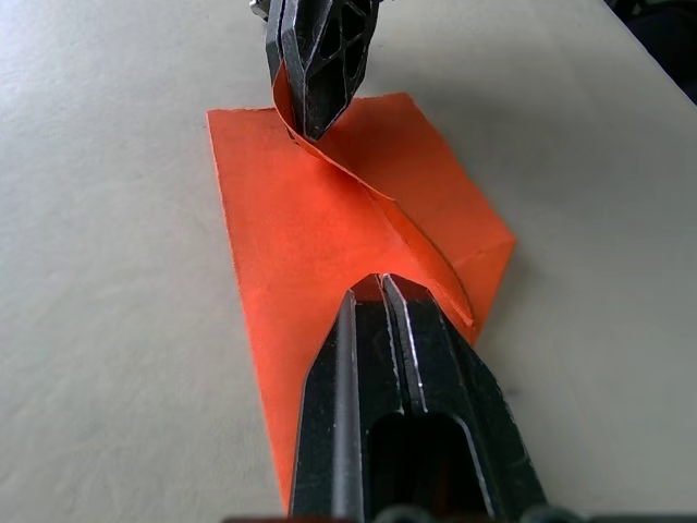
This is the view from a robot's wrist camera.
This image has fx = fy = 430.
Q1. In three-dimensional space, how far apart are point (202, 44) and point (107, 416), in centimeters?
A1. approximately 15.4 cm

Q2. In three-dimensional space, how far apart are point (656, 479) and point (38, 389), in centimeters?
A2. approximately 13.1 cm

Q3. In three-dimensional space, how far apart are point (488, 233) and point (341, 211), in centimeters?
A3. approximately 4.3 cm

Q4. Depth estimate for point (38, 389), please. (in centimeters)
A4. approximately 8.9 cm

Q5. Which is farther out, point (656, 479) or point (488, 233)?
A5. point (488, 233)

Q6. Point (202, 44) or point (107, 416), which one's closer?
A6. point (107, 416)

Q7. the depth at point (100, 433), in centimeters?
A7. approximately 8.5 cm

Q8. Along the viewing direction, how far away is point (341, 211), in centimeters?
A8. approximately 12.3 cm

